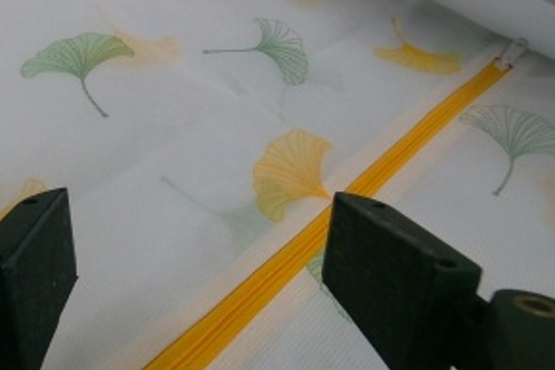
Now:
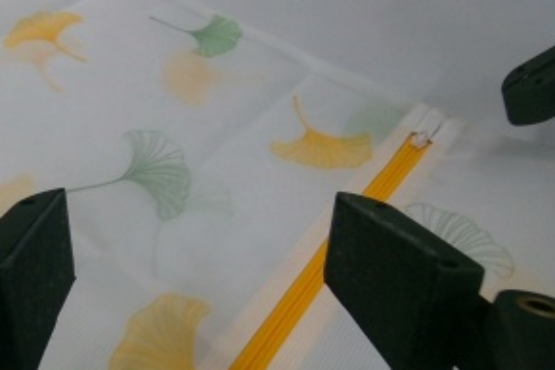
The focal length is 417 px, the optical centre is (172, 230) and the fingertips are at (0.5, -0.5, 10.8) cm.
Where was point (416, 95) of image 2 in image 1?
[501, 29]
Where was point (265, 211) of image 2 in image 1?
[370, 93]
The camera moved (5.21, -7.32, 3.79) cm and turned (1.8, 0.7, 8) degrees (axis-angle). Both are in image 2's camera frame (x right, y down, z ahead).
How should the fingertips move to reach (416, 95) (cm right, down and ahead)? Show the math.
Same point in image 1: (501, 29)
Lens distortion: small
Without the rotation = (501, 29) rotated by (-1.8, -0.7, -8) degrees = (458, 4)
Disparity in y = 4 - 95 = -91 px
Pixels from centre = 4 - 230 = -226 px
Depth = (focal length * move down - pixels from centre * move ahead) / disparity = (417 * (-7.32) - (-226) * 3.79) / (-91) = (-3052.44 - (-856.54)) / (-91) = -2195.9 / (-91) = 24.1 cm
Right of the camera = (x - centre x) * depth / focal length = (416 - 172) * 24.1 / 417 = 14.1 cm
Down from the camera = (y - centre y) * depth / focal length = (95 - 230) * 24.1 / 417 = -7.8 cm
Offset = (right, down, depth) - fingertips = (14.1, -7.8, 24.1) - (0.5, -0.5, 10.8) = (13.6, -7.3, 13.3) cm
Between the fingers? no
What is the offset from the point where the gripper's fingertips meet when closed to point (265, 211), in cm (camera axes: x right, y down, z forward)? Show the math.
Same point in image 1: (370, 93)
Lens distortion: small
Without the rotation = (370, 93) rotated by (-1.8, -0.7, -8) degrees = (342, 83)
Disparity in y = 83 - 211 = -128 px
Pixels from centre = 83 - 230 = -147 px
Depth = (focal length * move down - pixels from centre * move ahead) / disparity = (417 * (-7.32) - (-147) * 3.79) / (-128) = (-3052.44 - (-557.13)) / (-128) = -2495.31 / (-128) = 19.5 cm
Right of the camera = (x - centre x) * depth / focal length = (265 - 172) * 19.5 / 417 = 4.3 cm
Down from the camera = (y - centre y) * depth / focal length = (211 - 230) * 19.5 / 417 = -0.9 cm
Offset = (right, down, depth) - fingertips = (4.3, -0.9, 19.5) - (0.5, -0.5, 10.8) = (3.8, -0.4, 8.7) cm
Between the fingers? no
